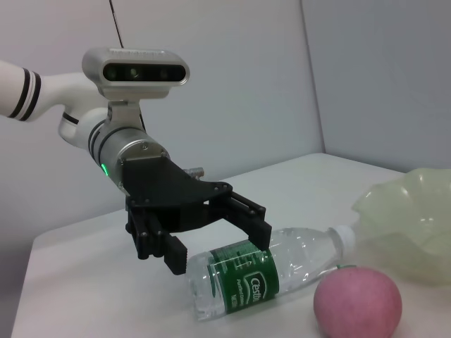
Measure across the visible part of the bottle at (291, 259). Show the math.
Physical size ≈ 17.6 cm
Edges: (190, 291), (354, 240)
Apparent size = √((354 − 190)² + (291 − 240)²) = 172 px
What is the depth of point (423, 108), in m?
0.642
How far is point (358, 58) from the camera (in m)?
0.747
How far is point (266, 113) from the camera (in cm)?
89.3
